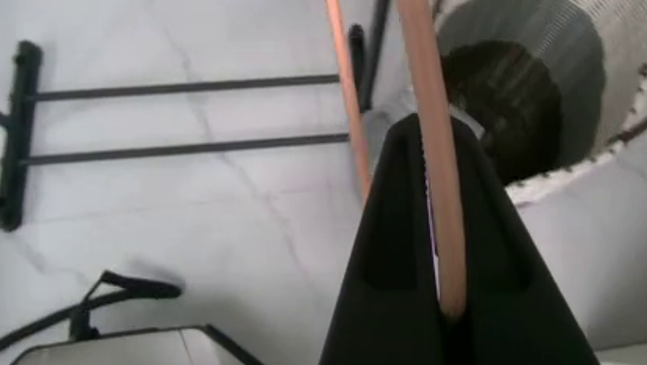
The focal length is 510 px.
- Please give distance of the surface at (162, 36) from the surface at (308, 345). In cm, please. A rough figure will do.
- Approximately 74 centimetres.
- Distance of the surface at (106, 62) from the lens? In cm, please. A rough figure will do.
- Somewhere near 116 centimetres.
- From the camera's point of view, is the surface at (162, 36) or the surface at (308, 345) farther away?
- The surface at (162, 36) is farther.
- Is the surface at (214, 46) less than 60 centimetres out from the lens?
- No.
